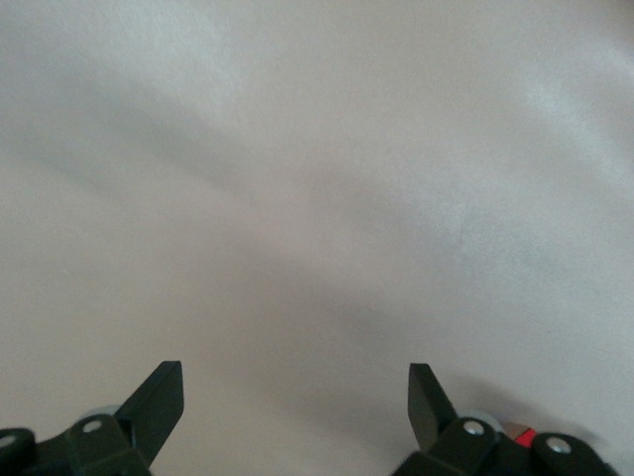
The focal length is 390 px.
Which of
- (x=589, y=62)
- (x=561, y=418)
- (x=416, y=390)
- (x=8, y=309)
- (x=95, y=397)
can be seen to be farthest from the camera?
(x=561, y=418)

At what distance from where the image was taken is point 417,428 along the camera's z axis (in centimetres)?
13.7

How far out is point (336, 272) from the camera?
0.327m

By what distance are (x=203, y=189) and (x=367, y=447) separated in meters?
0.295

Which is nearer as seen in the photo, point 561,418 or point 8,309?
point 8,309

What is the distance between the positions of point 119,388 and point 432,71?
0.381 meters

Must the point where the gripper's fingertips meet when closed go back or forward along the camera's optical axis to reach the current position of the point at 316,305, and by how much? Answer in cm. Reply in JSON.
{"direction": "forward", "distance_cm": 17.2}

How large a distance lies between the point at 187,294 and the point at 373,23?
257 mm

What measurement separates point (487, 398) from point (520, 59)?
0.997 ft

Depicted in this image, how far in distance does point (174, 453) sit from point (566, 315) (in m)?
0.397

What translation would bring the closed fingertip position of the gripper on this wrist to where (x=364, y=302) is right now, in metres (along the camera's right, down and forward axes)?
(0.049, -0.009, 0.173)

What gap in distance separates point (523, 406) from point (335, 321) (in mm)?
216

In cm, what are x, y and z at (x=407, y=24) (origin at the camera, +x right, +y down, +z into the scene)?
(6.3, -15.6, 27.2)

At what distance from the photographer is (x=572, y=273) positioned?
337 mm

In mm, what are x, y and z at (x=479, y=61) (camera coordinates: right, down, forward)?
(118, -133, 282)

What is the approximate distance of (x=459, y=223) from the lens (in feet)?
1.046

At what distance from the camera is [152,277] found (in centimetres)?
32.2

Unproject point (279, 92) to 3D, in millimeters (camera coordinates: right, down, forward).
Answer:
(-30, -110, 283)

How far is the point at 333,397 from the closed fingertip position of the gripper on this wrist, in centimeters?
21.8

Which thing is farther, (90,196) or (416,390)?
(90,196)

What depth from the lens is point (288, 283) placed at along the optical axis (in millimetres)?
329

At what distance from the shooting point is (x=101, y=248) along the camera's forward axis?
1.029 feet

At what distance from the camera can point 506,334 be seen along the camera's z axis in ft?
1.159

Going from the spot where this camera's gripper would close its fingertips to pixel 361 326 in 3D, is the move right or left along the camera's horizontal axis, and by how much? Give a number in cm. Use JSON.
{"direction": "right", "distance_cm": 4.7}

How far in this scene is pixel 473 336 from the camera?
13.84 inches

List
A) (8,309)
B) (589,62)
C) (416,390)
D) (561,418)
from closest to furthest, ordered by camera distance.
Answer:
(416,390) < (589,62) < (8,309) < (561,418)

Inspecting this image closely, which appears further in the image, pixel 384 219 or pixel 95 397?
pixel 95 397
